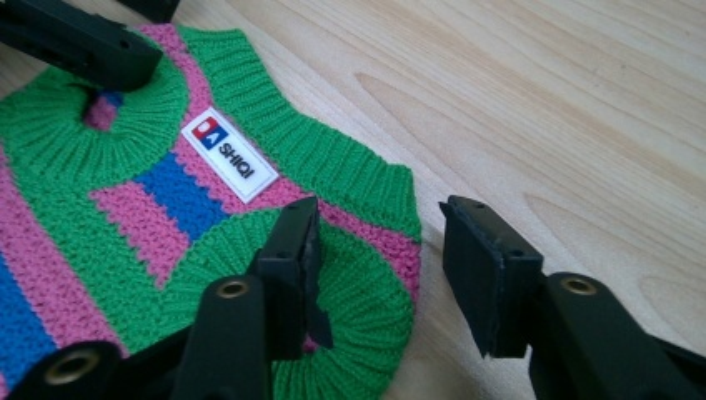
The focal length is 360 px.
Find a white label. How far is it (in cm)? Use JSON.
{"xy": [232, 155], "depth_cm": 11.9}
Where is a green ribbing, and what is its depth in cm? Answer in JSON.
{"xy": [322, 159], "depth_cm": 11.2}
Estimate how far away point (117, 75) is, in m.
0.127
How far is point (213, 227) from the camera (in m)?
0.111
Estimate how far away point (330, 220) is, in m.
0.094
